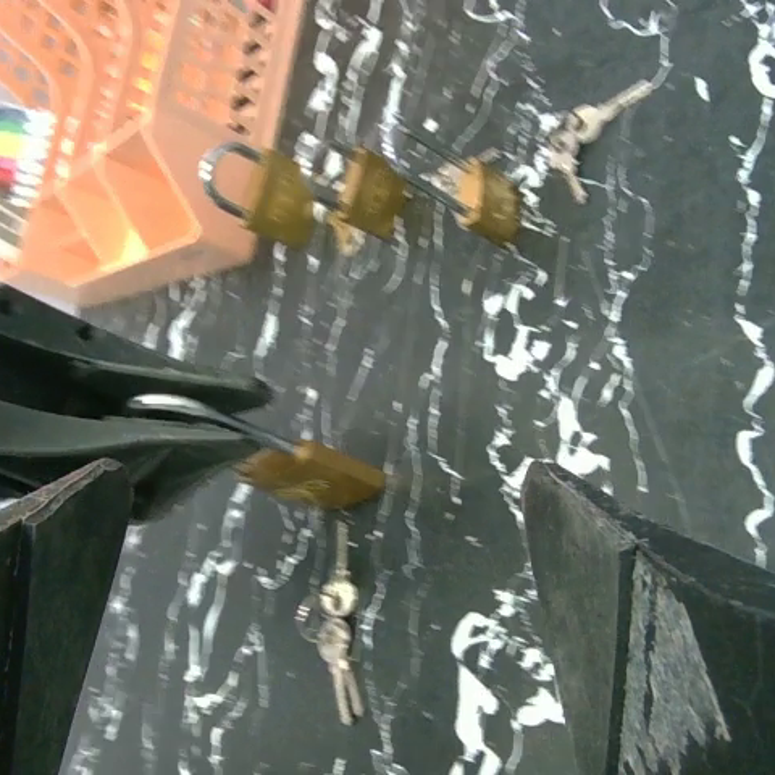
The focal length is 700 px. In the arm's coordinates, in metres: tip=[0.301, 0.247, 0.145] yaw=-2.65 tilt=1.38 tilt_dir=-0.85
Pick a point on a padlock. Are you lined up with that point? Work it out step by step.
Padlock: at (312, 473)
Going straight down, the gripper lands at: (637, 547)
Gap right in the image ~ -0.123 m
Gap up in the image ~ 0.046 m
Image right, in the arm's axes = (cos(yaw), sin(yaw)) = (cos(-2.65), sin(-2.65)) = (-0.882, -0.472)
Image up, in the arm's axes = (-sin(yaw), cos(yaw)) = (0.472, -0.882)
Move = gap right * image right + gap up * image up = -0.123 * (-0.882, -0.472) + 0.046 * (0.472, -0.882) = (0.130, 0.017) m
Target = tip + move = (0.301, 0.247) + (0.130, 0.017) = (0.431, 0.264) m
Distance to move = sqrt(0.130**2 + 0.017**2) = 0.131 m
Lined up (within 0.02 m)? 0.131 >= 0.02, so no
